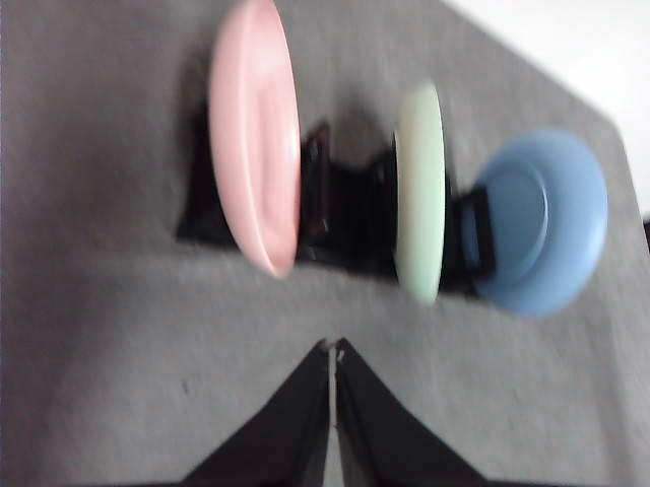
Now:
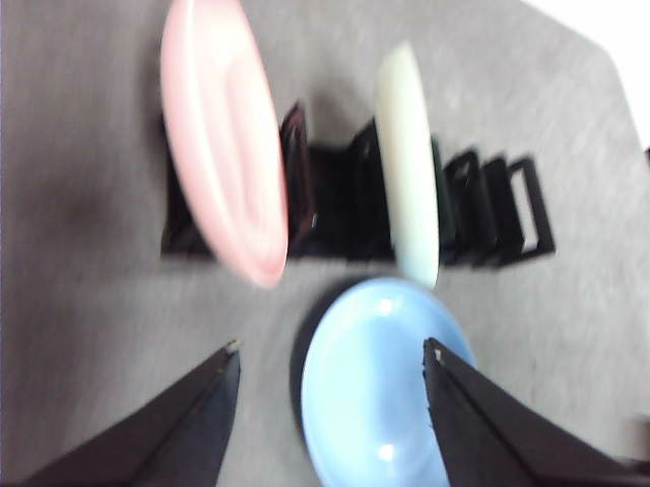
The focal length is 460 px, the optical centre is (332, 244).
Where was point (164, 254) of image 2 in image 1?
[177, 236]
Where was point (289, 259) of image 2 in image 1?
[295, 259]
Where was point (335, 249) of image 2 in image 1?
[338, 259]
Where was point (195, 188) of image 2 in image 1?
[224, 165]
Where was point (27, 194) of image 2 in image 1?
[64, 163]
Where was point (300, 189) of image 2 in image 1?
[313, 195]
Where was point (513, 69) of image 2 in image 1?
[523, 124]
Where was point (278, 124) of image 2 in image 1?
[300, 139]
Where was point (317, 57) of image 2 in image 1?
[342, 85]
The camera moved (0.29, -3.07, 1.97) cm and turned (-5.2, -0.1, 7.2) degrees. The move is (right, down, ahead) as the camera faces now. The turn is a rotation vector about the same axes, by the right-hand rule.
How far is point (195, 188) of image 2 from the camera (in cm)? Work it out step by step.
Same point in image 1: (224, 165)
Lens distortion: small
Without the rotation = (224, 165) rotated by (5.2, 0.1, -7.2) degrees = (211, 136)
Shift in y = 136 - 188 = -52 px
Pixels from centre = 136 - 244 = -108 px
Depth = (focal length × move down - pixels from centre × move ahead) / shift = (460 × (-3.07) - (-108) × 1.97) / (-52) = (-1412.2 - (-212.76)) / (-52) = -1199.44 / (-52) = 23.1 cm
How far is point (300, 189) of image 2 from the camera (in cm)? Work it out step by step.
Same point in image 1: (313, 195)
Lens distortion: small
Without the rotation = (313, 195) rotated by (5.2, 0.1, -7.2) degrees = (305, 155)
Shift in y = 155 - 189 = -34 px
Pixels from centre = 155 - 244 = -89 px
Depth = (focal length × move down - pixels from centre × move ahead) / shift = (460 × (-3.07) - (-89) × 1.97) / (-34) = (-1412.2 - (-175.33)) / (-34) = -1236.87 / (-34) = 36.4 cm
